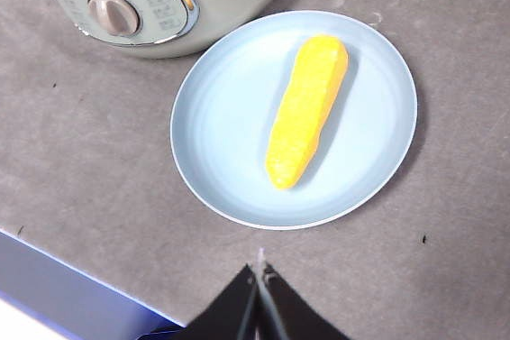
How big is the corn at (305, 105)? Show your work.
Actual size ≈ 12.9 cm
Edge pixels: (274, 186), (332, 36)
Size in the image = √((332 − 274)² + (186 − 36)²) = 161 px
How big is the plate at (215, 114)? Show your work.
Actual size ≈ 20.1 cm
Edge pixels: (171, 120), (416, 120)
Size in the image = 416 − 171 = 245 px
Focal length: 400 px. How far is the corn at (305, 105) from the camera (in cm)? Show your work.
Distance = focal length × actual size / size in the image = 400 × 12.9 / 161 = 32.0 cm
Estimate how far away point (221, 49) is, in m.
0.37
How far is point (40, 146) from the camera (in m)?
0.40
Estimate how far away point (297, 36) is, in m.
0.37
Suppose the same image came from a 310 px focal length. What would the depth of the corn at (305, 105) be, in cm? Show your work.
Distance = focal length × actual size / size in the image = 310 × 12.9 / 161 = 24.8 cm
